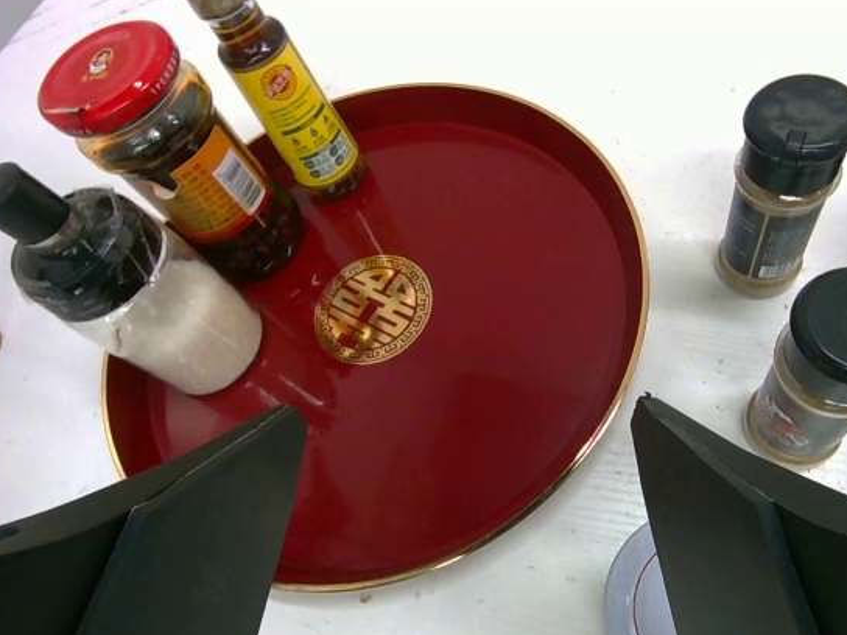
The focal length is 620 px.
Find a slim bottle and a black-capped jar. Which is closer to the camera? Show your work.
Slim bottle: at (309, 136), depth ≈ 34.3 cm
Black-capped jar: at (804, 120), depth ≈ 22.0 cm
Depths: 22.0 < 34.3
Answer: black-capped jar
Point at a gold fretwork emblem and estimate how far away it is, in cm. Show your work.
Location: (376, 307)
Endpoints: (330, 353), (417, 266)
Size in pixels = √((417 - 330)² + (353 - 266)²) = 123 px
Physical size ≈ 6.9 cm
Depth = focal length · physical size / size in pixels = 620 · 6.9 / 123 = 34.8 cm
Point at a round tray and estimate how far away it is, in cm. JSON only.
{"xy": [455, 315], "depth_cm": 33.1}
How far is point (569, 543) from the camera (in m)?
0.27
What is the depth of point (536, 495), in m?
0.26
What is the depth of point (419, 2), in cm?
47.0
